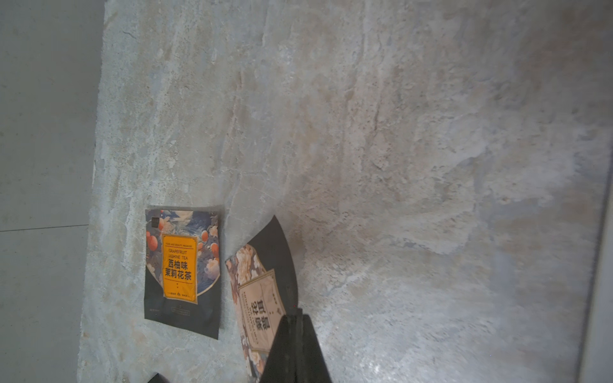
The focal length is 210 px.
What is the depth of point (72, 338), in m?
0.270
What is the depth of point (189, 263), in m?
0.170
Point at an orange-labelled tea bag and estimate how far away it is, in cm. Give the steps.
Pixel: (180, 268)
Edges: (181, 327), (183, 210)
Span in pixels = sqrt((183 - 181)**2 + (327 - 210)**2) = 117 px
Real span ~ 9.0 cm
Distance from the camera = focal length * real span / span in pixels = 210 * 9.0 / 117 = 16.2 cm
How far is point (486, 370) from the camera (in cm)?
11.1
